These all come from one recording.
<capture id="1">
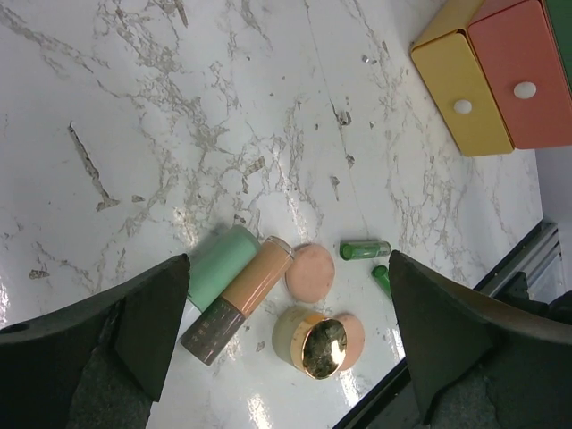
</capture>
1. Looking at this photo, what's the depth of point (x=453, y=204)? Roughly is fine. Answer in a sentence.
Along the camera's viewing axis, point (x=453, y=204) is 0.52 m out.
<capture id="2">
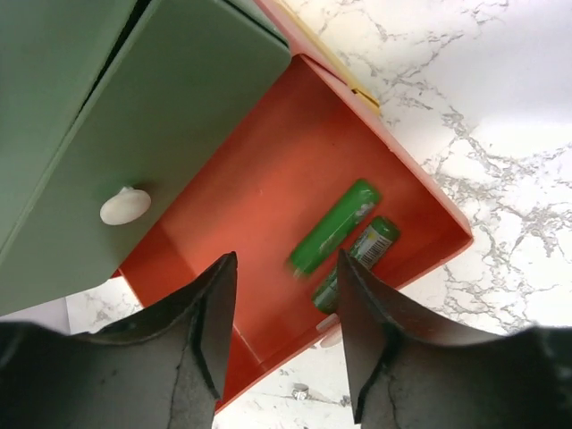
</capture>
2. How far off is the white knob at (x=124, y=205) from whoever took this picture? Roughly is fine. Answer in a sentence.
The distance from the camera to the white knob at (x=124, y=205) comes out to 0.15 m.
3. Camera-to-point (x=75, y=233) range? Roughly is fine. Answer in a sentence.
Point (x=75, y=233) is at a depth of 0.15 m.
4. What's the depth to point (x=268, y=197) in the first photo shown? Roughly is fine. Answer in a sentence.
The distance from the camera to point (x=268, y=197) in the first photo shown is 0.33 m.
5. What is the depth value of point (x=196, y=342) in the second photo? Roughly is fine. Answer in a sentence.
The distance from the camera to point (x=196, y=342) in the second photo comes out to 0.08 m.
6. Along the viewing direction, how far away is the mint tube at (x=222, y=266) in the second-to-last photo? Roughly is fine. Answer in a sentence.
Looking through the camera, the mint tube at (x=222, y=266) in the second-to-last photo is about 0.28 m away.
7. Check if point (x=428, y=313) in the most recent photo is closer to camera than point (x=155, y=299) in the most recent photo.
yes
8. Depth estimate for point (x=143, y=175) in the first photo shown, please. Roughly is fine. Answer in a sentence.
The camera depth at point (x=143, y=175) in the first photo shown is 0.27 m.
